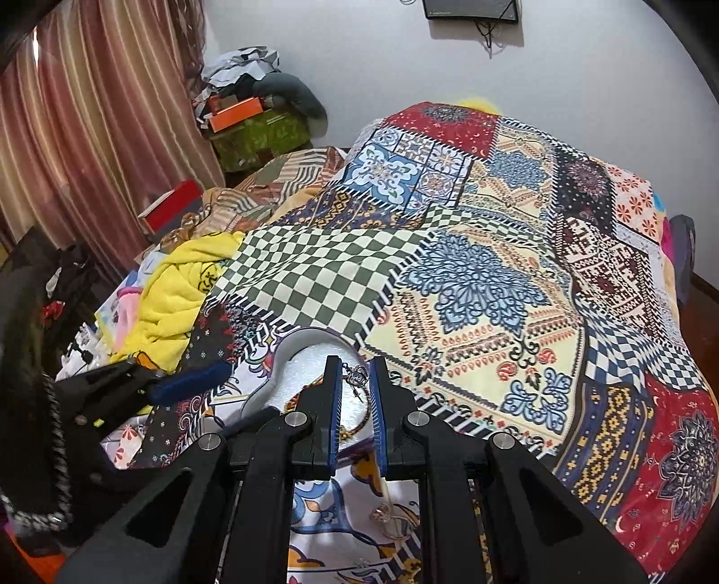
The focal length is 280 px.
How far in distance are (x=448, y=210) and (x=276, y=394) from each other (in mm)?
352

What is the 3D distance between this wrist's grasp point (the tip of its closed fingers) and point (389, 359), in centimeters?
8.2

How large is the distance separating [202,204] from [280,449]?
40.48 inches

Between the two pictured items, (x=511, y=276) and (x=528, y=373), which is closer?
(x=528, y=373)

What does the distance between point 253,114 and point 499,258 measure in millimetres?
1436

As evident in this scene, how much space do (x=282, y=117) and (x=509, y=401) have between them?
166.2cm

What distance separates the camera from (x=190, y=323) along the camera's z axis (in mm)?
391

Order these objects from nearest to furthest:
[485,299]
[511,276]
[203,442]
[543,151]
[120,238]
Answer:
[203,442], [485,299], [511,276], [543,151], [120,238]

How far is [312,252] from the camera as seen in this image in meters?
0.278

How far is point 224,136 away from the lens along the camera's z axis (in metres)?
1.259

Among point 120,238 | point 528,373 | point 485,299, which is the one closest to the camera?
point 528,373

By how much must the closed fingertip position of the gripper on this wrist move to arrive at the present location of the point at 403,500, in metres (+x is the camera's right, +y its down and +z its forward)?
(0.034, 0.097, 0.015)

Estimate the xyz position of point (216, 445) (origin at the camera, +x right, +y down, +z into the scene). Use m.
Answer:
(-0.037, 0.041, 0.062)

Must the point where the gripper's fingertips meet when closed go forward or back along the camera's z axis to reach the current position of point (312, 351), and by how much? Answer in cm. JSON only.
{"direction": "forward", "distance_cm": 7.4}

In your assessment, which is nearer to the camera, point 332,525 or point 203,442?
point 203,442

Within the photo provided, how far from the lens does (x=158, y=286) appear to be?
0.416m

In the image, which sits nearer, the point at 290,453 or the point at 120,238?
the point at 290,453

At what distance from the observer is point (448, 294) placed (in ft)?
0.691

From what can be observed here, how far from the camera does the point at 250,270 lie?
34.7 cm

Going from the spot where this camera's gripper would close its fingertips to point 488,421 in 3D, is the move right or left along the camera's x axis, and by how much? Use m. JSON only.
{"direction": "right", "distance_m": 0.089}

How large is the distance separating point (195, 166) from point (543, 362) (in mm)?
1904

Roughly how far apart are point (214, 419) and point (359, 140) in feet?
1.952

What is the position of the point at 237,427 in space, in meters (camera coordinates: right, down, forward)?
(-0.055, 0.064, 0.117)

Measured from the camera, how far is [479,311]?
196 millimetres

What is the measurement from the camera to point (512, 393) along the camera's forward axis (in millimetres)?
157

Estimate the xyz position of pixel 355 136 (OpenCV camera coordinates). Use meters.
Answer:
(0.030, -0.942, 1.441)

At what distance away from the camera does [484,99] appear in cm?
91.6
